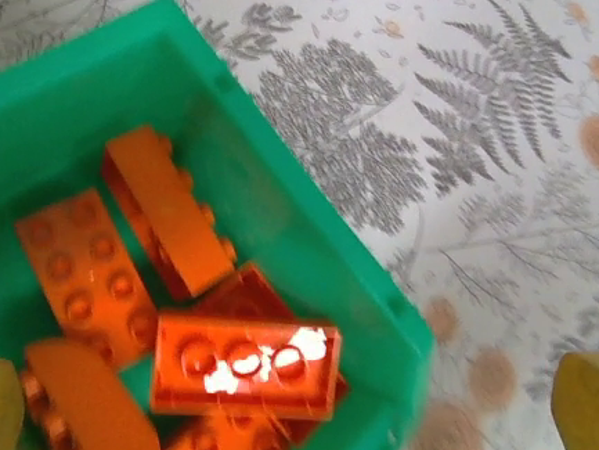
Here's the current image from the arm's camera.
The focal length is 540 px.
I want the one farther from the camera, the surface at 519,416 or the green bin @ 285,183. That's the surface at 519,416.
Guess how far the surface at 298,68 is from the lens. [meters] Somewhere near 0.273 meters.
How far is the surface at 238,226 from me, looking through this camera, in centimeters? Its depth is about 21.1 centimeters.
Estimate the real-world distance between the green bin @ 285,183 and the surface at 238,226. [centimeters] ~4.8 centimeters
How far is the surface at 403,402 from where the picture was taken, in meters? 0.197 meters or so.
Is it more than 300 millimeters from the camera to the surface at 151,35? no
